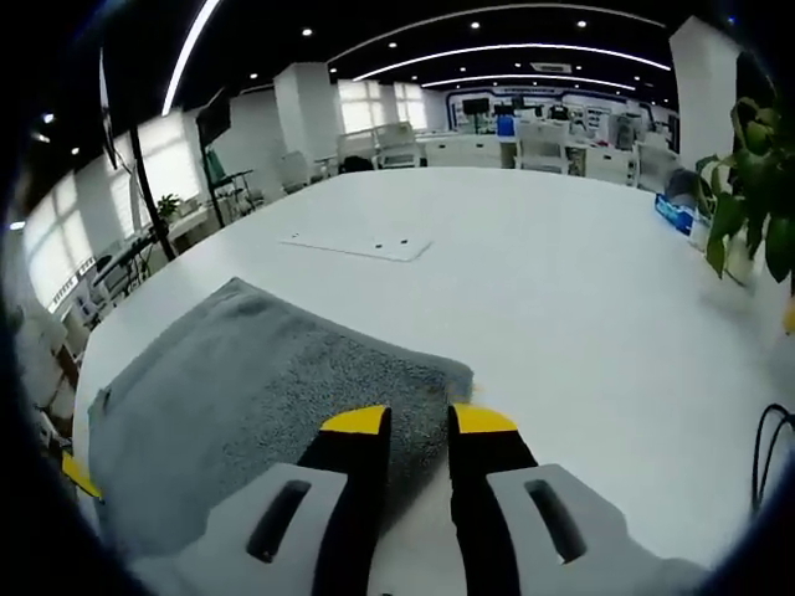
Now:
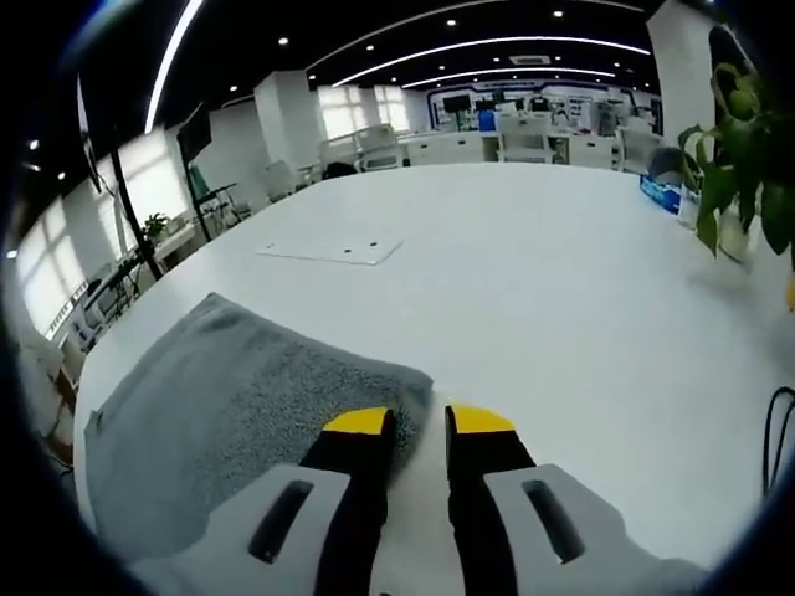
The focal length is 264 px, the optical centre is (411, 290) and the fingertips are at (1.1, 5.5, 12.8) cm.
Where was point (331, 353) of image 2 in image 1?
[371, 344]
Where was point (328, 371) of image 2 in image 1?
[371, 361]
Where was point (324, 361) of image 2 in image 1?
[366, 352]
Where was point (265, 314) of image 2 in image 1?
[295, 303]
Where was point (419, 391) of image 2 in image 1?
[463, 383]
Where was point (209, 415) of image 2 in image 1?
[238, 400]
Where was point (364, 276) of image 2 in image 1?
[395, 272]
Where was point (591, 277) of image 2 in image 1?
[608, 291]
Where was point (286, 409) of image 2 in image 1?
[328, 396]
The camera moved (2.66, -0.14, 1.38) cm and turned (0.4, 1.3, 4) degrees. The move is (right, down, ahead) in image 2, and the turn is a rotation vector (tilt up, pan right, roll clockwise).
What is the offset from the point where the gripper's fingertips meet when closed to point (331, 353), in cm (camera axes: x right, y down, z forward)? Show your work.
In image 1: (371, 344)
Lens distortion: too large to triangulate
Estimated depth ~ 18.0 cm
Right of the camera ~ -5.8 cm
Down from the camera ~ 4.6 cm
Offset = (right, down, depth) - fingertips = (-5.8, 4.6, 18.0) - (1.1, 5.5, 12.8) = (-6.9, -0.9, 5.2) cm
Would closing now pinch that exact spot? no
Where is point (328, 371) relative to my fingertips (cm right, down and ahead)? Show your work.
In image 1: (371, 361)
Lens distortion: too large to triangulate
Estimated depth ~ 16.4 cm
Right of the camera ~ -5.5 cm
Down from the camera ~ 5.5 cm
Offset = (right, down, depth) - fingertips = (-5.5, 5.5, 16.4) - (1.1, 5.5, 12.8) = (-6.6, 0.0, 3.6) cm
Would closing now pinch that exact spot? no
